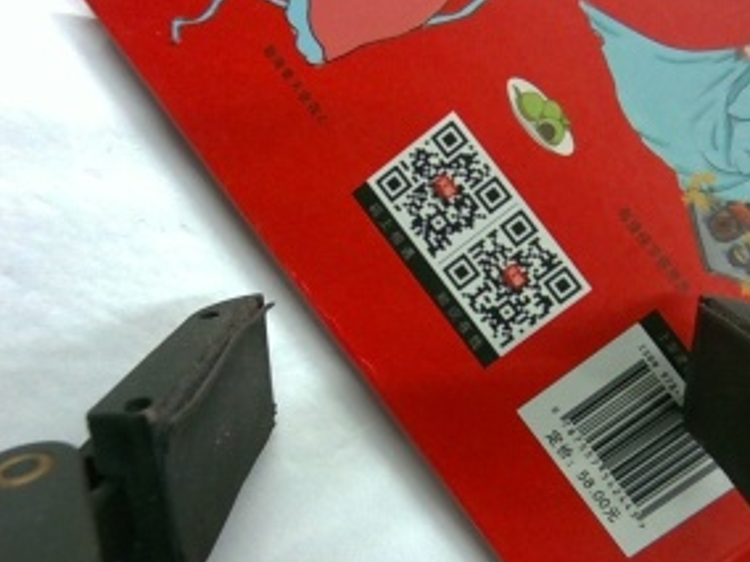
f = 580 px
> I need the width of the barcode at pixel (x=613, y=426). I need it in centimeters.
1.7 cm
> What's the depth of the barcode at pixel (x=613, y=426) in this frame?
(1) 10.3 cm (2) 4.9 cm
(1)
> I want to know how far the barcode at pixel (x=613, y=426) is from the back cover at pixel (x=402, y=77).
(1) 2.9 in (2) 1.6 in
(1)
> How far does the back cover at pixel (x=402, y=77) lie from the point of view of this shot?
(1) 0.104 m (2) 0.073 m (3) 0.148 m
(1)
